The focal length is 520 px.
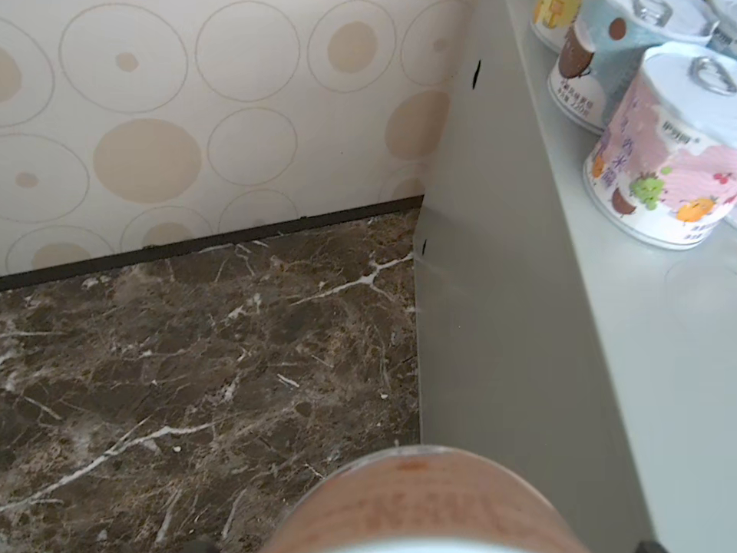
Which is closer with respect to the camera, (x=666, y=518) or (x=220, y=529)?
(x=666, y=518)

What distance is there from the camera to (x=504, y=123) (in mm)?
357

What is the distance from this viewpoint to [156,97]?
0.540 m

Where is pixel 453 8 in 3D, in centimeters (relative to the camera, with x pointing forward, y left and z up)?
(58.3, -9.9, 28.6)

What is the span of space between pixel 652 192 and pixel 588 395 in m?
0.095

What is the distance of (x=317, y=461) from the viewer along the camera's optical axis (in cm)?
51.7

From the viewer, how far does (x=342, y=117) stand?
2.105 ft

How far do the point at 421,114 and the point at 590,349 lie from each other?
0.526m

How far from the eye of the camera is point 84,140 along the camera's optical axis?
1.786 feet

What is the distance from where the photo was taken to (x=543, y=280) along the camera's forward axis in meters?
0.267

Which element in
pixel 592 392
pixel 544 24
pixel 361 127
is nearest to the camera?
pixel 592 392

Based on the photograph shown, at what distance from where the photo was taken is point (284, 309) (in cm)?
61.6

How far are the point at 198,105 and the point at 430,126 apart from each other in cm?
29.8

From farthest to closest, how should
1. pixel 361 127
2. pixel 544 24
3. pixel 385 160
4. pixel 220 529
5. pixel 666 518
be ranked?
pixel 385 160 → pixel 361 127 → pixel 220 529 → pixel 544 24 → pixel 666 518

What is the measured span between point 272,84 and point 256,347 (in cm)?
26.8

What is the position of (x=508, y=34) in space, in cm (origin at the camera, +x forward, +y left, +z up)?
(36.5, -10.2, 16.4)

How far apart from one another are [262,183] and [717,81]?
0.531m

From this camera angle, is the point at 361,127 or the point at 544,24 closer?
the point at 544,24

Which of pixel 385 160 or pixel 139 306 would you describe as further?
pixel 385 160

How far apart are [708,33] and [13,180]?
0.603 m

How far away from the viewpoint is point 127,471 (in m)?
0.495

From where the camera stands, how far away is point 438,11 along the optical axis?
57.9 centimetres

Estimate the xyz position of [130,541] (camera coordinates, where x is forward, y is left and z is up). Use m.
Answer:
(0.462, 0.199, -0.210)
